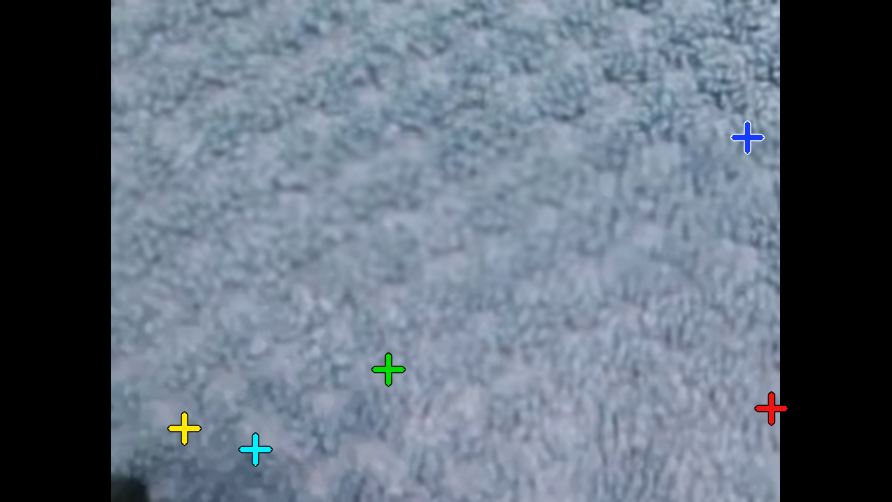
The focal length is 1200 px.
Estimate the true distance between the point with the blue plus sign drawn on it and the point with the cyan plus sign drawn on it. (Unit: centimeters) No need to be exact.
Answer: 7
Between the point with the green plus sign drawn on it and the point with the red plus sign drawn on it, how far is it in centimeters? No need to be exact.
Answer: 4
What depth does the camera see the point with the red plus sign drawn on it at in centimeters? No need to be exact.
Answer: 14
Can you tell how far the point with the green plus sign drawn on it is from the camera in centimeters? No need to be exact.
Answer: 14
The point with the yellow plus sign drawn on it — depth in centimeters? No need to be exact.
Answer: 15
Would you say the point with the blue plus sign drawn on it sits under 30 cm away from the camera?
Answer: yes
